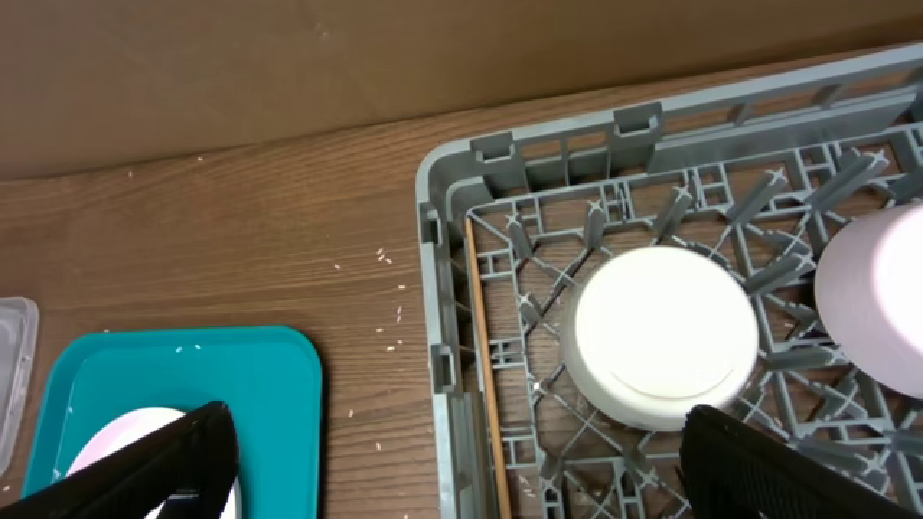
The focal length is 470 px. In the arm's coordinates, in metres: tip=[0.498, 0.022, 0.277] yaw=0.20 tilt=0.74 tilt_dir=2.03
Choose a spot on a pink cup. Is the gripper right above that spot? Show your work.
Pink cup: at (879, 296)
Spot straight below the gripper: (540, 402)
Gap right in the picture ≈ 0.186 m
Gap up in the picture ≈ 0.057 m
Picture right, in the arm's axes = (cos(yaw), sin(yaw)) = (cos(0.20), sin(0.20)) = (0.980, 0.199)
Picture up, in the arm's axes = (-sin(yaw), cos(yaw)) = (-0.199, 0.980)
Move = gap right · picture right + gap up · picture up = 0.186 · (0.980, 0.199) + 0.057 · (-0.199, 0.980) = (0.171, 0.093) m
Goal = tip + move = (0.498, 0.022) + (0.171, 0.093) = (0.669, 0.115) m
Distance to move = √(0.171² + 0.093²) = 0.195 m
Lined up (within 0.02 m)? 0.195 ≥ 0.02, so no
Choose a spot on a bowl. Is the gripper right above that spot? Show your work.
Bowl: at (665, 335)
Spot straight below the gripper: (540, 402)
Gap right in the picture ≈ 0.077 m
Gap up in the picture ≈ 0.038 m
Picture right, in the arm's axes = (cos(yaw), sin(yaw)) = (cos(0.20), sin(0.20)) = (0.980, 0.199)
Picture up, in the arm's axes = (-sin(yaw), cos(yaw)) = (-0.199, 0.980)
Move = gap right · picture right + gap up · picture up = 0.077 · (0.980, 0.199) + 0.038 · (-0.199, 0.980) = (0.068, 0.053) m
Goal = tip + move = (0.498, 0.022) + (0.068, 0.053) = (0.566, 0.075) m
Distance to move = √(0.068² + 0.053²) = 0.086 m
Lined up (within 0.02 m)? 0.086 ≥ 0.02, so no
